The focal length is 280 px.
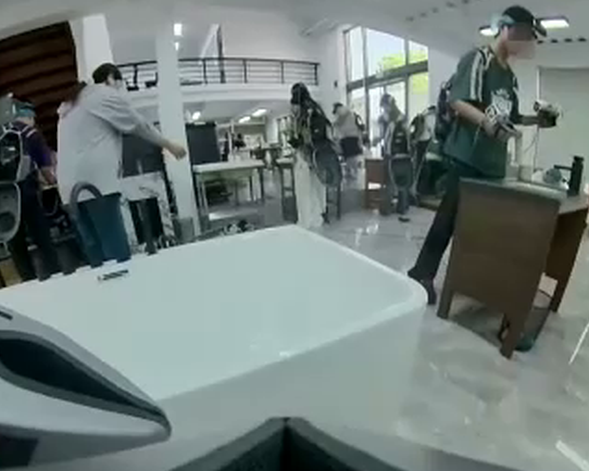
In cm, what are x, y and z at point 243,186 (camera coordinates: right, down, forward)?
(-63.4, -62.3, 350.1)

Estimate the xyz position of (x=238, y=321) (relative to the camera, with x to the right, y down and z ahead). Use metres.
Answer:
(-0.165, 0.249, 0.777)

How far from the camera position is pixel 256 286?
806 mm

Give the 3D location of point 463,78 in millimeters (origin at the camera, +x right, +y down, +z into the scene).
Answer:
(899, -860, 1317)

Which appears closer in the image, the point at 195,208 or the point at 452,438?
the point at 452,438

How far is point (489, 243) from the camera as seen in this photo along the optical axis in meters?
1.18

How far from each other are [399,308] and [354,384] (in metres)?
0.18

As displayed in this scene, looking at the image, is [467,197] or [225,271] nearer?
[225,271]

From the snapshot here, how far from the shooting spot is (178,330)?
0.72 m

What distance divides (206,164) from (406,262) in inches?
97.48

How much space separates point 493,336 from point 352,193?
304.8 cm

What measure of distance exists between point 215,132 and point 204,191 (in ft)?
2.77

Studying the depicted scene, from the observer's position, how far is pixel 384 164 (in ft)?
12.74

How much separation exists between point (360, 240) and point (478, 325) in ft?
5.15

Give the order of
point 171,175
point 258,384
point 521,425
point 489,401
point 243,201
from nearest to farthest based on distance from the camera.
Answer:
point 258,384 < point 521,425 < point 489,401 < point 171,175 < point 243,201

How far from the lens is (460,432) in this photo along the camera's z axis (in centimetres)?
74.1

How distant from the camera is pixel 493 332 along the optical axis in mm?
1259

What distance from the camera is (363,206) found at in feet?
14.00

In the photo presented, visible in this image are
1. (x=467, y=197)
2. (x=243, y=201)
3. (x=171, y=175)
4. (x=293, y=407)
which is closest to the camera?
(x=293, y=407)

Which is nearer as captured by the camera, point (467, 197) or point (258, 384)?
point (258, 384)

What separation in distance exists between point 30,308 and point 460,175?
6.262ft

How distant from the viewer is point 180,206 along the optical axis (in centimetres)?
286.8

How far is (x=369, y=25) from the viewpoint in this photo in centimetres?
349.8
